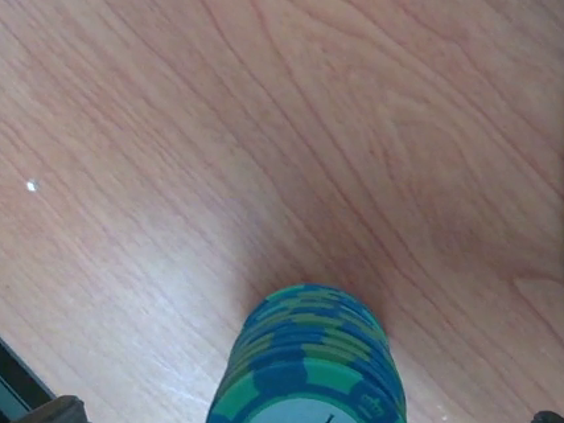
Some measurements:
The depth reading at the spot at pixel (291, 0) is 144 mm.
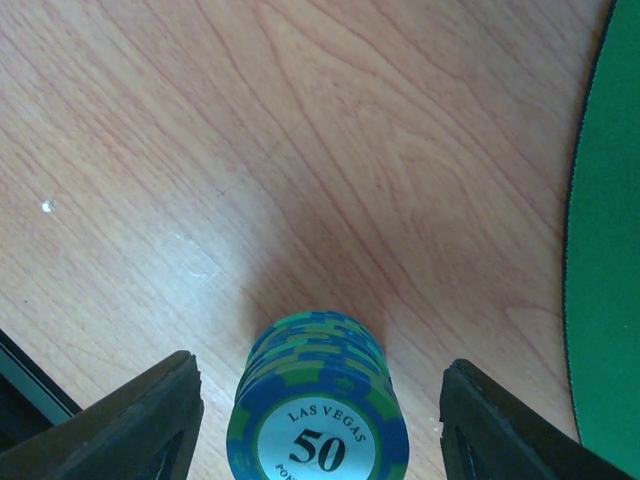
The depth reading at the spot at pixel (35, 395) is 136 mm.
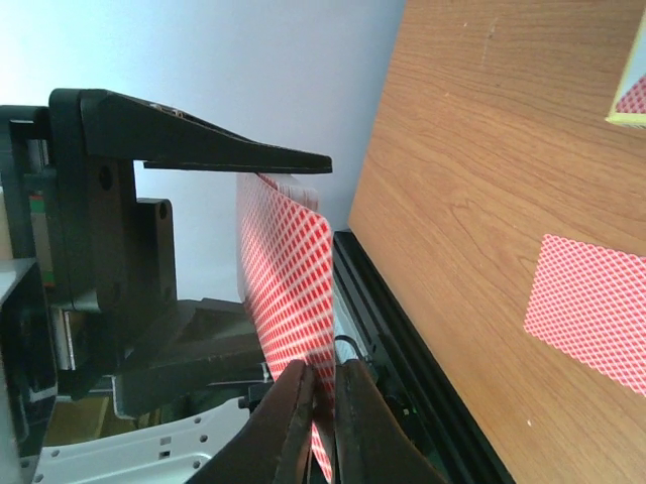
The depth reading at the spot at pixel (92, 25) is 407 mm.
